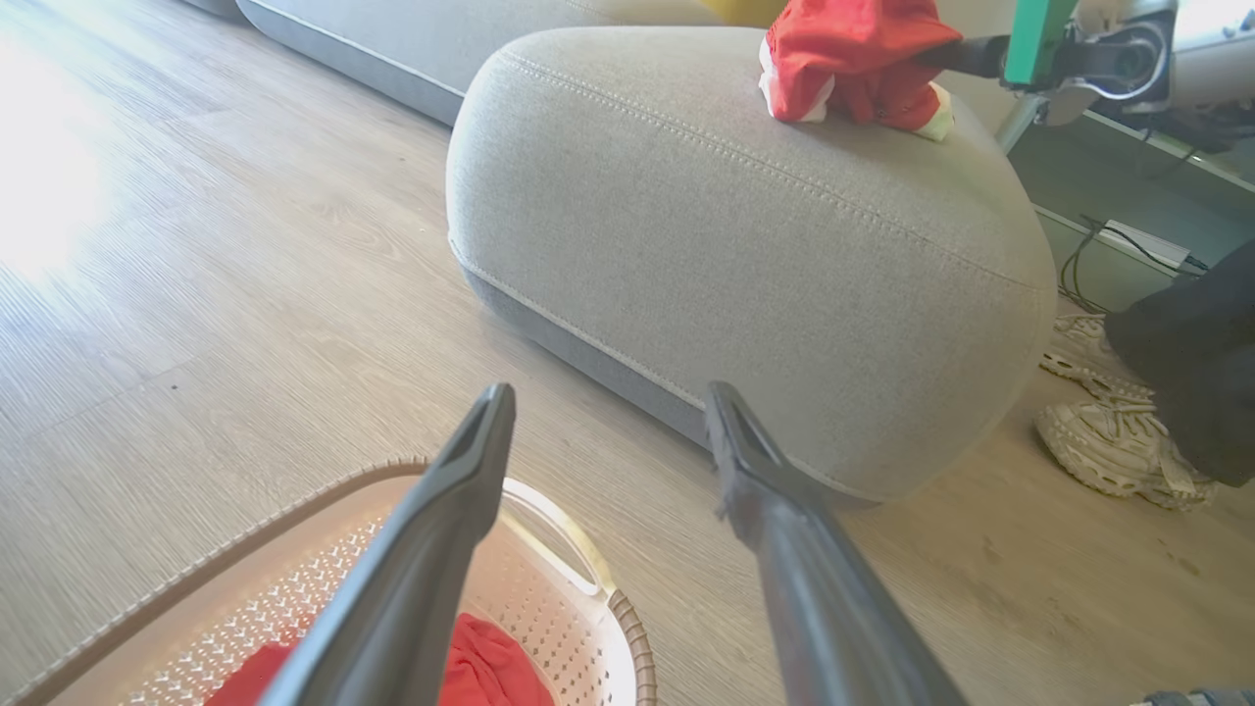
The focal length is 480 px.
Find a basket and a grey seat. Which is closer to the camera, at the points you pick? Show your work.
Basket: at (588, 548), depth ≈ 28.2 cm
Grey seat: at (735, 246), depth ≈ 38.7 cm
Depths: 28.2 < 38.7
Closer to the camera: basket
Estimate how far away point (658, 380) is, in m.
0.484
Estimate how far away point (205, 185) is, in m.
0.722
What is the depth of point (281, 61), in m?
1.145
